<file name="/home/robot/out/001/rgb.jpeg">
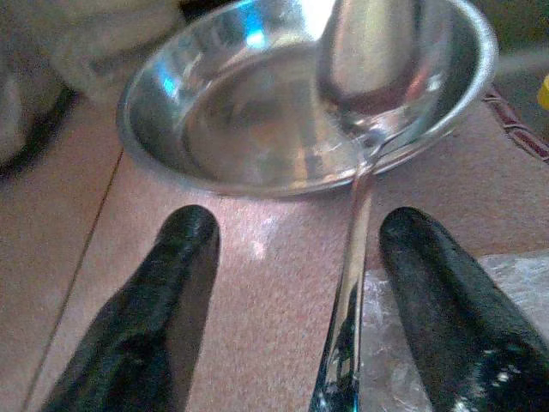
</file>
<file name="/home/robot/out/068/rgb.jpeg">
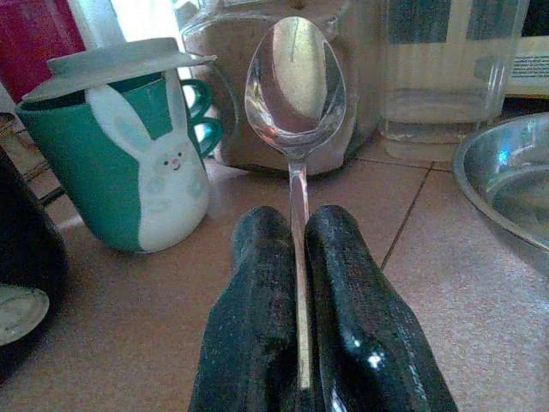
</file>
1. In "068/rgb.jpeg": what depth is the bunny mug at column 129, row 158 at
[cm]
about 16.5 cm
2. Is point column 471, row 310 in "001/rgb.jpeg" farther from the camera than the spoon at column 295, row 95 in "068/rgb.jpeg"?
no
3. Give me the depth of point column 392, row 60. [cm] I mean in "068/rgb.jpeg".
about 22.4 cm
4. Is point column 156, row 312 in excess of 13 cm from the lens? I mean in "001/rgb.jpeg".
no
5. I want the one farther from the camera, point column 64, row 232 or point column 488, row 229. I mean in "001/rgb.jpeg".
point column 64, row 232
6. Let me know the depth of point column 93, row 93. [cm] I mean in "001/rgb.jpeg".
about 20.9 cm
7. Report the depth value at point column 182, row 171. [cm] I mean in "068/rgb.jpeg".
about 18.9 cm
